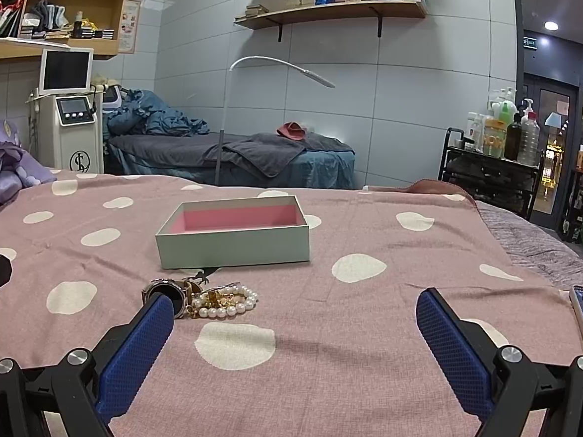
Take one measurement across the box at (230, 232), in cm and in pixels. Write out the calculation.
Physical size ≈ 19.6 cm
Opposite edges: (155, 237), (308, 227)
Size in the image = √((308 - 155)² + (237 - 227)²) = 153 px
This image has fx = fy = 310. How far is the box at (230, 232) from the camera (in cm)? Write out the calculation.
Depth = focal length · physical size / size in the image = 310 · 19.6 / 153 = 39.7 cm
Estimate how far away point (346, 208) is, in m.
0.583
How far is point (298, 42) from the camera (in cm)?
170.4
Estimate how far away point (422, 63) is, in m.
1.316
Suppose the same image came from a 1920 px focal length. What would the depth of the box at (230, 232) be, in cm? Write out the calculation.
Depth = focal length · physical size / size in the image = 1920 · 19.6 / 153 = 246.0 cm
